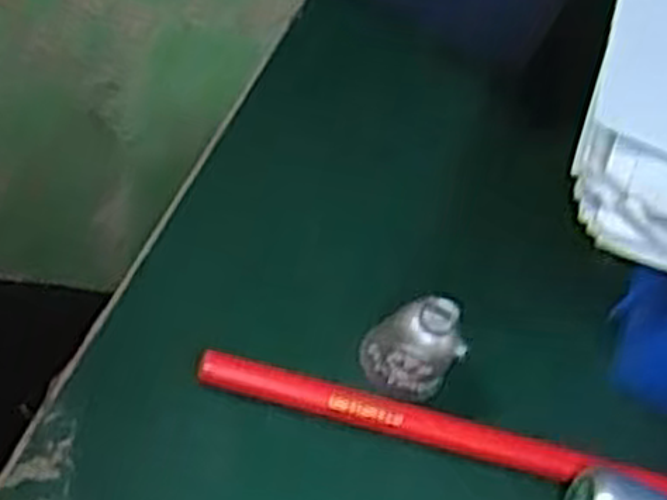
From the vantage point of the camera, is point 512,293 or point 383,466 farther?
point 512,293

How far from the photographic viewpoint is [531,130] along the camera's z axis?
0.365m

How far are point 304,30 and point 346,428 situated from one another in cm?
14.6

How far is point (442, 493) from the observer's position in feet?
0.968

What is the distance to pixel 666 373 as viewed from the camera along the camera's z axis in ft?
1.021

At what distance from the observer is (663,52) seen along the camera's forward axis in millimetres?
261

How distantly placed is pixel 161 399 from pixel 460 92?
0.155m

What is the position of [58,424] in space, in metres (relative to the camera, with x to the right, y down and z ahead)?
(-0.075, 0.048, 0.278)

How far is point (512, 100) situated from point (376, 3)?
5.8 cm

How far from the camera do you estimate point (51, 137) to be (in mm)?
1331

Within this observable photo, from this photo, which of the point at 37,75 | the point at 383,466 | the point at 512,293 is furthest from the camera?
the point at 37,75

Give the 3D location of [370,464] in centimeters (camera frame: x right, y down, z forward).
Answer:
(1.0, 5.9, 29.4)

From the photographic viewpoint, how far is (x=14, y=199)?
1.360m

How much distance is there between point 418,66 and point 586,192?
0.446 ft

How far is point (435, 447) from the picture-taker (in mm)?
302

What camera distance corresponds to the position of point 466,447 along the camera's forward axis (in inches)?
11.88

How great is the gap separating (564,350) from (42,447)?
162 mm

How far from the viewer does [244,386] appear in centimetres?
29.4

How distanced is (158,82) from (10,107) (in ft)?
0.645

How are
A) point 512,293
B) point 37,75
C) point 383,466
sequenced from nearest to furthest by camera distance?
point 383,466 < point 512,293 < point 37,75

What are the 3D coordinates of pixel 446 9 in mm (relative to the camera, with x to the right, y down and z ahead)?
(37, -80, 365)
